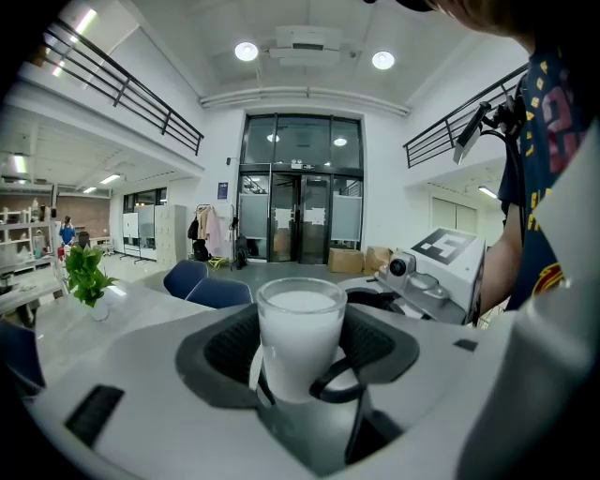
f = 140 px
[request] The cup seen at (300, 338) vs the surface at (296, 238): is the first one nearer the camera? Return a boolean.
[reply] True
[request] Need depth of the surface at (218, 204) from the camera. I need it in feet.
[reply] 10.9 feet.
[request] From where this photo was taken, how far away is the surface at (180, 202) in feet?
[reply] 11.3 feet.
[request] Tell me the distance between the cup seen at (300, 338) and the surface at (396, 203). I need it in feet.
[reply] 14.8 feet.
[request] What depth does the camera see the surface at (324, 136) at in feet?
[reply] 12.1 feet.
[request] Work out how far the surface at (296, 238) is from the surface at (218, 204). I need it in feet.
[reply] 7.4 feet.
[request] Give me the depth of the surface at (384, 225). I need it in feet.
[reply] 11.7 feet.
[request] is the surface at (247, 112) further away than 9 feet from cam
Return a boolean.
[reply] True
